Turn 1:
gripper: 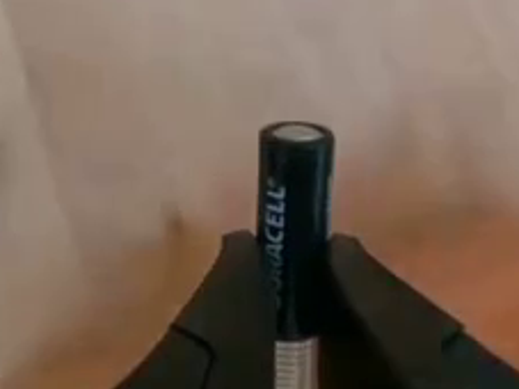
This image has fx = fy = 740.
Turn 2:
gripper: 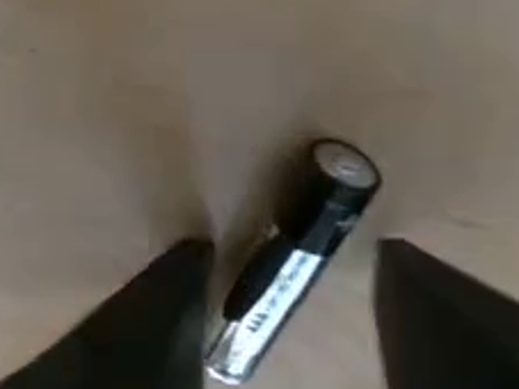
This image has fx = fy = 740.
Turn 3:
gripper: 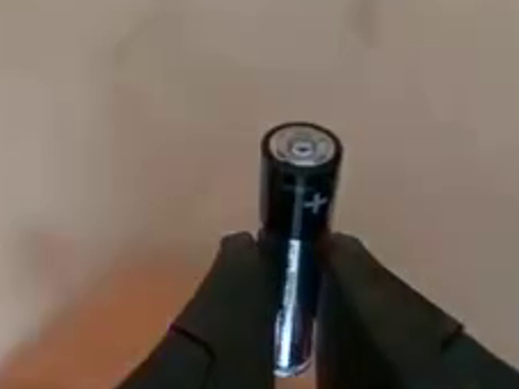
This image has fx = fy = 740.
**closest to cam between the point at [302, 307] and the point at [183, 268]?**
The point at [302, 307]

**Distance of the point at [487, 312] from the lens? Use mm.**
226 mm

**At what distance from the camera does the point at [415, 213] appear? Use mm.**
217 mm

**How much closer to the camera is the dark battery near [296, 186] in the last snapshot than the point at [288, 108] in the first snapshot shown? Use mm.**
94 mm

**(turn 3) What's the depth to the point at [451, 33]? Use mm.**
196 mm

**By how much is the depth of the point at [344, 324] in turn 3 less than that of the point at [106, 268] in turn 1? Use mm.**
104 mm

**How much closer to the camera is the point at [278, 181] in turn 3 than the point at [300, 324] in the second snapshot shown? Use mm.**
24 mm

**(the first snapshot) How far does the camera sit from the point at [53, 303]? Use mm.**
183 mm

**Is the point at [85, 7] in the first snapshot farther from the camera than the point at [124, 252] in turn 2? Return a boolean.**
True

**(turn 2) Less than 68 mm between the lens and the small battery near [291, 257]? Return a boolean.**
False

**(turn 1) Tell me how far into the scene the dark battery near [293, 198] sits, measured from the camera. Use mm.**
97 mm

